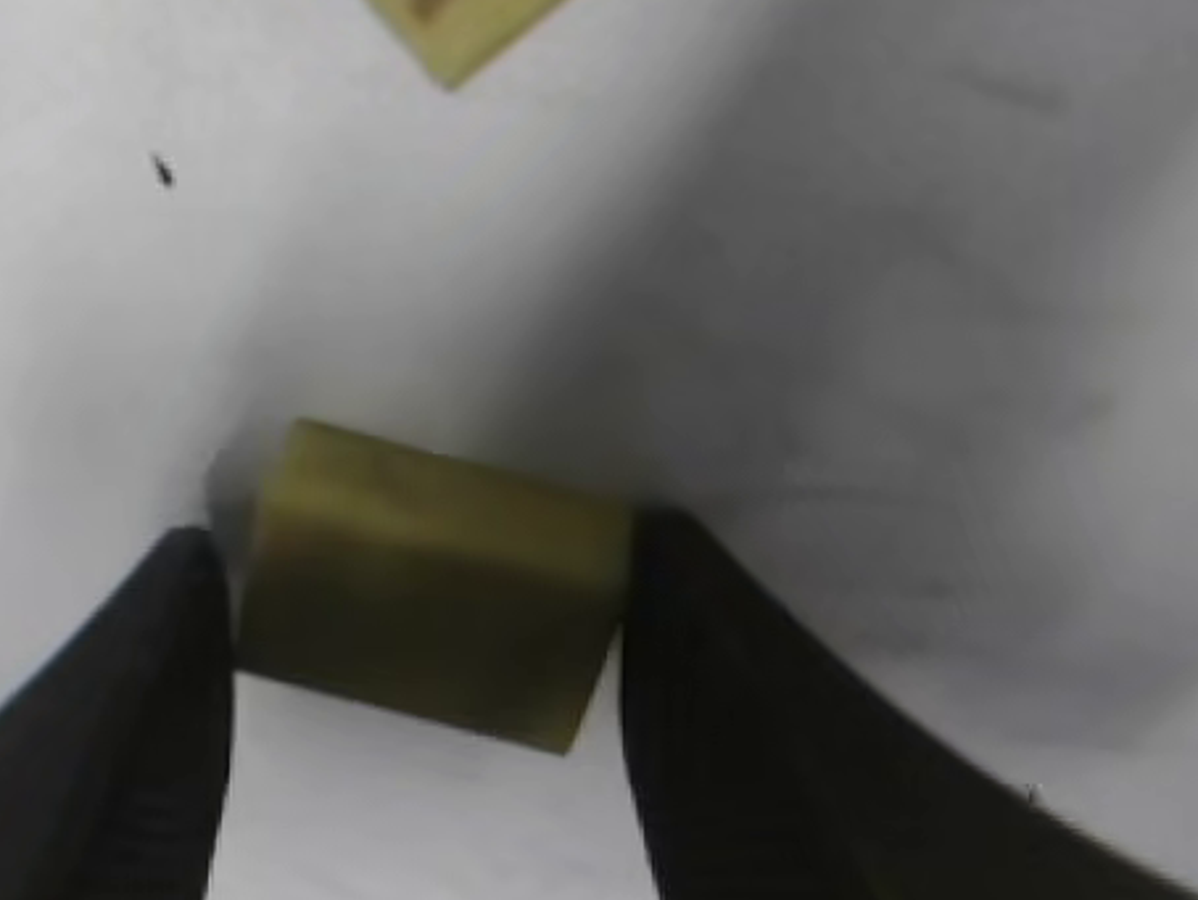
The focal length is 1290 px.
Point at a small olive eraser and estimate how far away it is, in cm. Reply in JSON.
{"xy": [431, 587], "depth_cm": 11.3}
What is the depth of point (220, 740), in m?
0.114
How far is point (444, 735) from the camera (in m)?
0.135
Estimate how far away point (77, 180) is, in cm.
10.9
